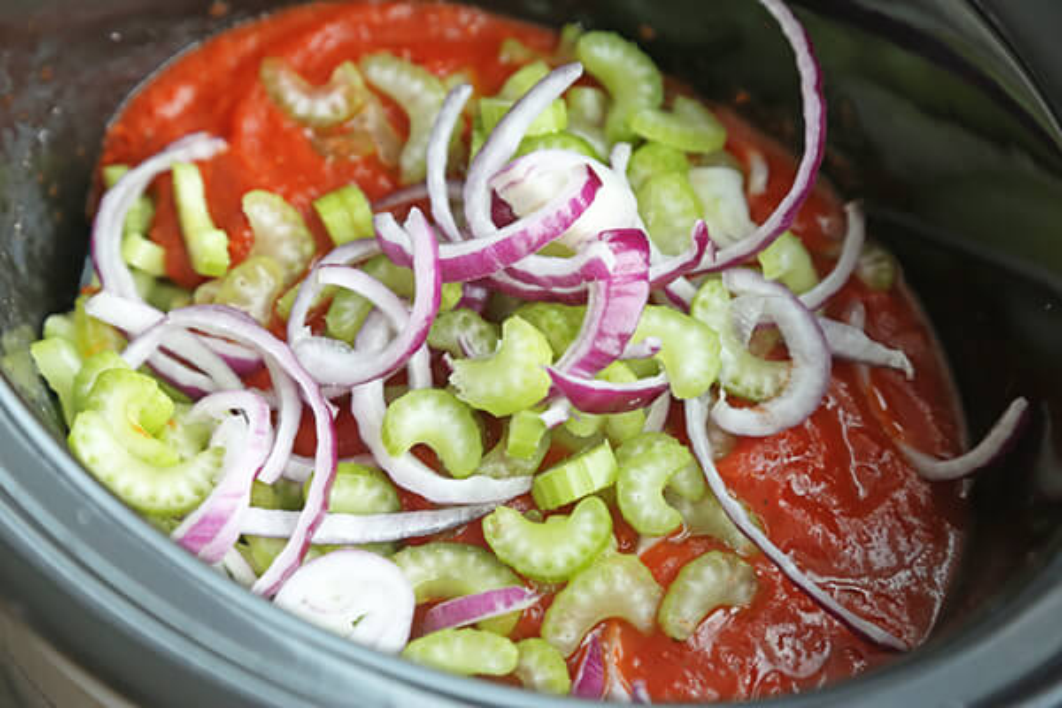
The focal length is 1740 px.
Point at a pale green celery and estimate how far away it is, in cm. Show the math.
Pixel: (126, 466)
Edges: (91, 392), (192, 508)
Span in pixels = √((192 - 91)² + (508 - 392)²) = 154 px
Real span ≈ 3.0 cm
Depth = focal length × real span / span in pixels = 1740 × 3.0 / 154 = 33.9 cm
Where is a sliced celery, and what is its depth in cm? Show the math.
Pixel: (457, 576)
Edges: (399, 551), (519, 613)
Span in pixels = √((519 - 399)² + (613 - 551)²) = 135 px
Real span ≈ 2.7 cm
Depth = focal length × real span / span in pixels = 1740 × 2.7 / 135 = 34.8 cm
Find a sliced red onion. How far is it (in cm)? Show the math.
Pixel: (308, 393)
Edges: (209, 305), (315, 528)
Span in pixels = √((315 - 209)² + (528 - 305)²) = 247 px
Real span ≈ 5.2 cm
Depth = focal length × real span / span in pixels = 1740 × 5.2 / 247 = 36.6 cm
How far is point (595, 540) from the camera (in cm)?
34.6
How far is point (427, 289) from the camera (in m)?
0.359
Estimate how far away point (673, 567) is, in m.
0.356
